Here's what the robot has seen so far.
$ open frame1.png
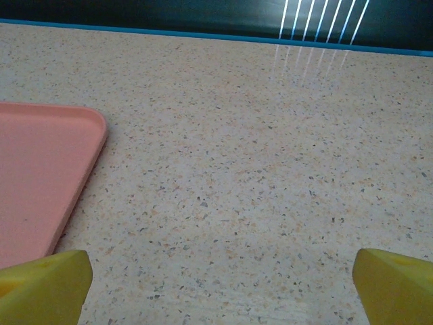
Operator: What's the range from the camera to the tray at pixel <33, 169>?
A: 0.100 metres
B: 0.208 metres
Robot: B: 0.208 metres
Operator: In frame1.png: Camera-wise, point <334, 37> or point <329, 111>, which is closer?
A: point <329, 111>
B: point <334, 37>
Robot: A: point <329, 111>
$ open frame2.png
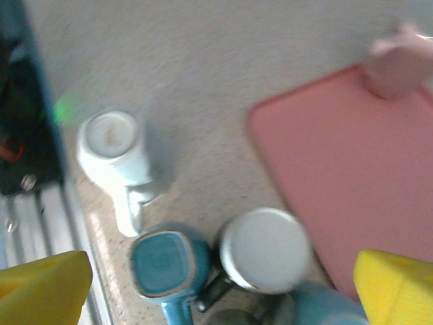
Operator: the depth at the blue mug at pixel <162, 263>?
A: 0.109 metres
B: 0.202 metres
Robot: B: 0.202 metres
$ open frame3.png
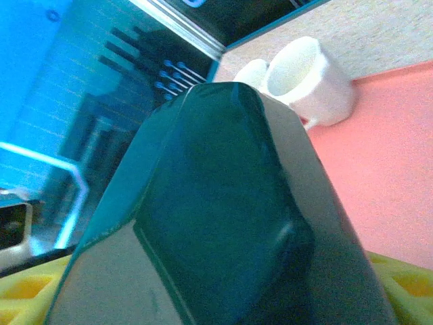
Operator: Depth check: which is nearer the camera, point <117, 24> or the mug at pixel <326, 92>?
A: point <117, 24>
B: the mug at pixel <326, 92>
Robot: B: the mug at pixel <326, 92>
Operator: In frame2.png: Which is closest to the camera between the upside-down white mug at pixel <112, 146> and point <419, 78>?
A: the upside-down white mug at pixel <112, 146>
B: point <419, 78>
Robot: A: the upside-down white mug at pixel <112, 146>
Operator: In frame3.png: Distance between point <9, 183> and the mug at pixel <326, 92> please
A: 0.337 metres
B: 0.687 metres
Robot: B: 0.687 metres
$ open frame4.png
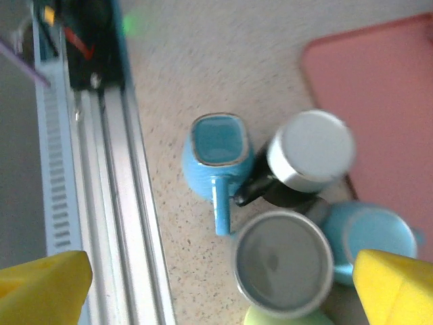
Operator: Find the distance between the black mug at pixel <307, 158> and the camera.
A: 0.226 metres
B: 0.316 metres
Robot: A: 0.226 metres
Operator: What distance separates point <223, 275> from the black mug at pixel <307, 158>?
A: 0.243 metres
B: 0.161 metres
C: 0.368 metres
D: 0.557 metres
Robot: B: 0.161 metres
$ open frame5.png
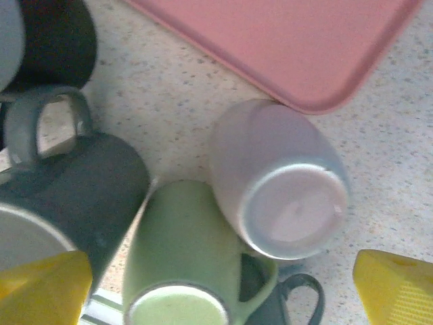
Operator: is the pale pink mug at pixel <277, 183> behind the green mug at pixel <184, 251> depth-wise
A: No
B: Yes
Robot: A: No
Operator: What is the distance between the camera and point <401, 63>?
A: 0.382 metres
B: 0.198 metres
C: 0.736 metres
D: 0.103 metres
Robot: B: 0.198 metres
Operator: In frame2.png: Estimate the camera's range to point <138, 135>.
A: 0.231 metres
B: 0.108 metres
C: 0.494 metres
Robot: A: 0.231 metres
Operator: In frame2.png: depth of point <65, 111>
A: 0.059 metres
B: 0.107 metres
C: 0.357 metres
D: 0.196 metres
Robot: C: 0.357 metres
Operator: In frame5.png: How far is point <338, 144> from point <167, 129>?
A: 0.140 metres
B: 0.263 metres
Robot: A: 0.140 metres
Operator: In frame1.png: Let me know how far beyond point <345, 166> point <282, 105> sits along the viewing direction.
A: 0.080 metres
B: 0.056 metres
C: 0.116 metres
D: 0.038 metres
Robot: B: 0.056 metres
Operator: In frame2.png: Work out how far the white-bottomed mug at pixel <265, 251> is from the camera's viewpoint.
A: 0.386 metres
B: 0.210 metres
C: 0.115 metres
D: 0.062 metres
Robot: B: 0.210 metres
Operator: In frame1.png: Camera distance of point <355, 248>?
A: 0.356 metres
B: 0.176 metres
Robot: B: 0.176 metres
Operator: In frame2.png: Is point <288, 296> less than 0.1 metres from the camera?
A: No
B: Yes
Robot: A: No
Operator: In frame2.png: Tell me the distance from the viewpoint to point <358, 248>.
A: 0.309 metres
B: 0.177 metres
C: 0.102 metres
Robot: A: 0.309 metres
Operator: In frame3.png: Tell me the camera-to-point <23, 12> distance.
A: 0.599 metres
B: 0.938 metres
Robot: A: 0.599 metres
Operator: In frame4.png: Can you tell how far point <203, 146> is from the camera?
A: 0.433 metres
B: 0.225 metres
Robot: B: 0.225 metres
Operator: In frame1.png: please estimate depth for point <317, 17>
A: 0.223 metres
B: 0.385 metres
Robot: B: 0.385 metres
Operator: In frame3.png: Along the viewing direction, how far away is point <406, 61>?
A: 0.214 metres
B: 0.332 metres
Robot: B: 0.332 metres
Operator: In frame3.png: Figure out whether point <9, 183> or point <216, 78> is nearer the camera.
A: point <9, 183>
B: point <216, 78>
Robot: A: point <9, 183>
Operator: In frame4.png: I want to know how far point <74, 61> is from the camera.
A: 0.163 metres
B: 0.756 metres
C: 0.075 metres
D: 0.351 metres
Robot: D: 0.351 metres
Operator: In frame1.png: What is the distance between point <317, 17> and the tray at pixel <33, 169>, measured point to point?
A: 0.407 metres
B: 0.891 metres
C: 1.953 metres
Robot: A: 0.407 metres
